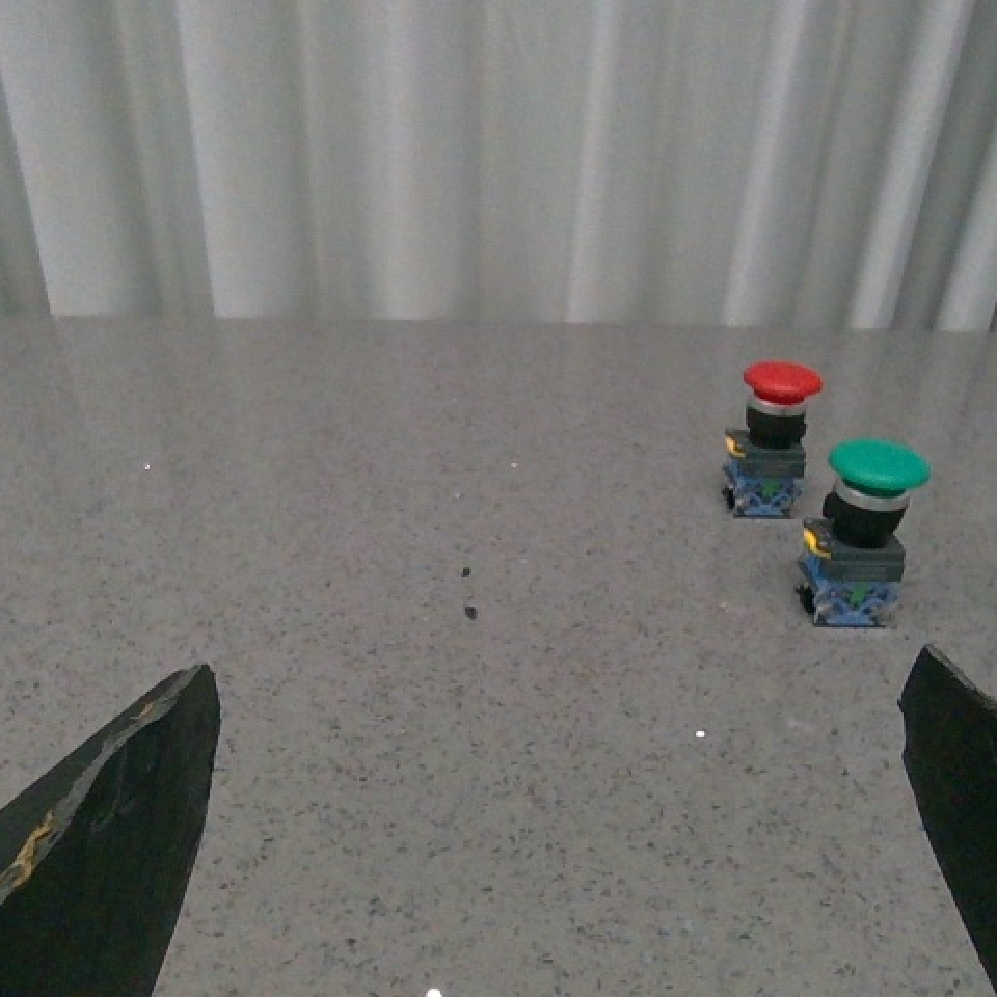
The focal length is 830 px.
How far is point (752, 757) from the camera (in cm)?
29.0
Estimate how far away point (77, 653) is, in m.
0.339
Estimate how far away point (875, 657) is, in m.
0.339
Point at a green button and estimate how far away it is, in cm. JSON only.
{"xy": [883, 468], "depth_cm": 32.5}
